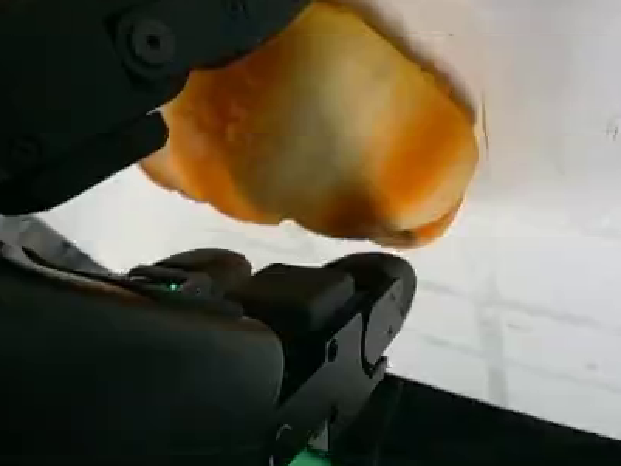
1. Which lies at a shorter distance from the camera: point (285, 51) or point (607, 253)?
For point (285, 51) versus point (607, 253), closer to the camera is point (285, 51).
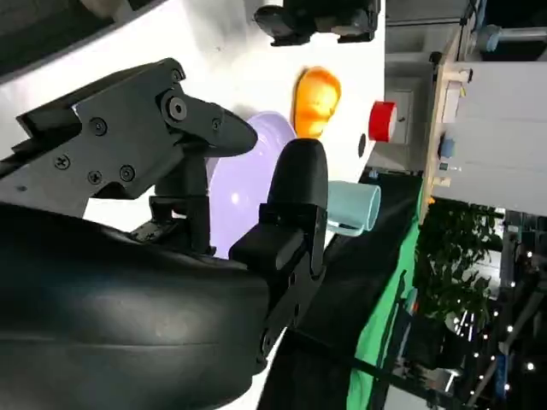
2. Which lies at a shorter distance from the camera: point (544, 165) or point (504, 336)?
For point (544, 165) versus point (504, 336), closer to the camera is point (544, 165).
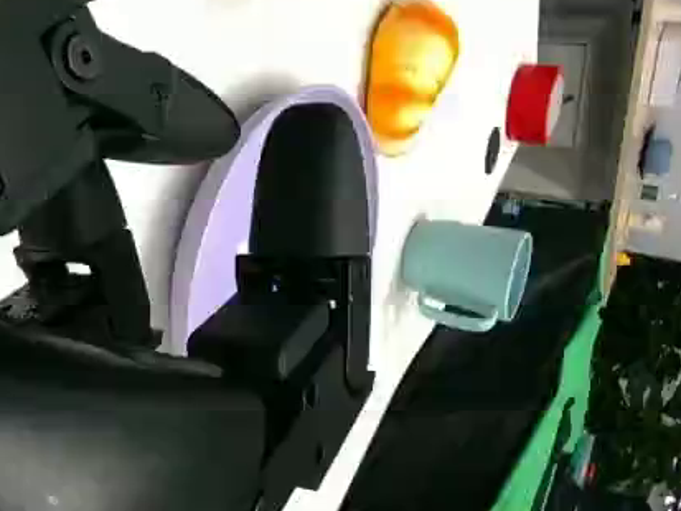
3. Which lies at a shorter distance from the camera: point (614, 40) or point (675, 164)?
For point (614, 40) versus point (675, 164), closer to the camera is point (614, 40).
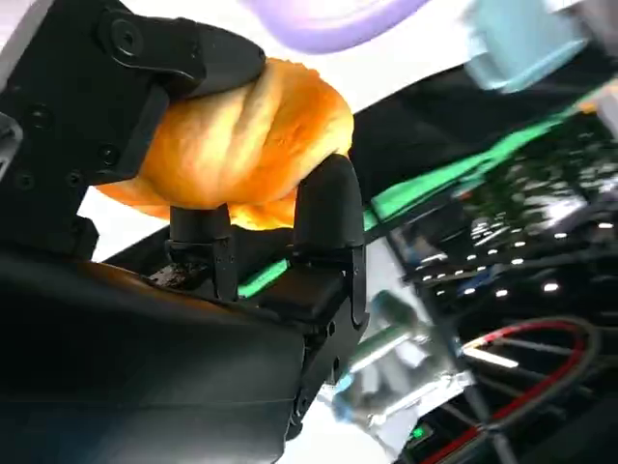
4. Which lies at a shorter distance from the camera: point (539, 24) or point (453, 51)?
For point (539, 24) versus point (453, 51), closer to the camera is point (539, 24).
